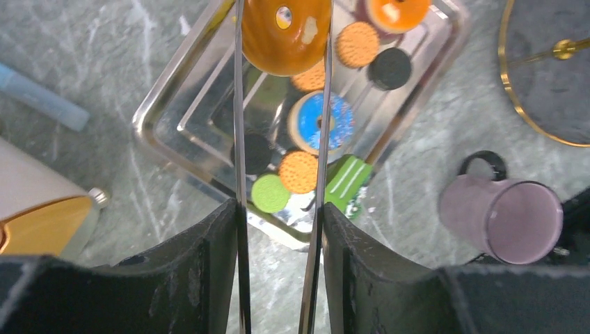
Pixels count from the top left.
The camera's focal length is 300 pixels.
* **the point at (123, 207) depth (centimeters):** 33.3
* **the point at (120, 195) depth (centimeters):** 33.1
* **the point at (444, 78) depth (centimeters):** 36.6
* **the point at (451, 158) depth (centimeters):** 37.8
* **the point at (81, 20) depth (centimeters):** 30.7
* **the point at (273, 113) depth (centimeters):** 34.2
